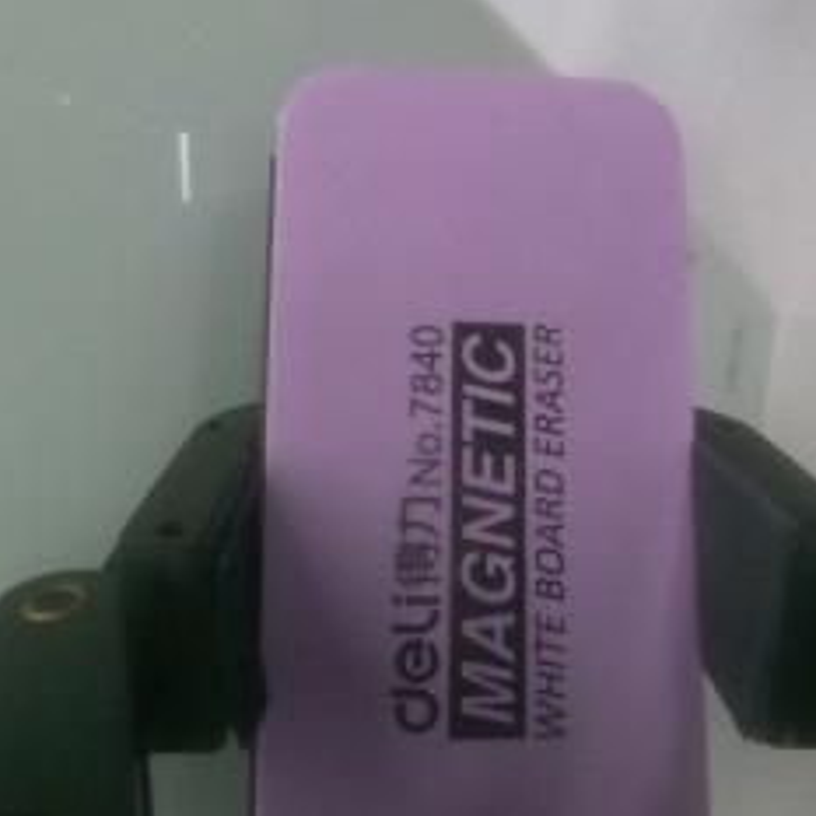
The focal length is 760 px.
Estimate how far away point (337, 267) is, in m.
0.082
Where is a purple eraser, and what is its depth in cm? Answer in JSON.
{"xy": [481, 667], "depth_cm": 7.6}
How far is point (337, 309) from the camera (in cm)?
8.1
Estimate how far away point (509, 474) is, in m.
0.079
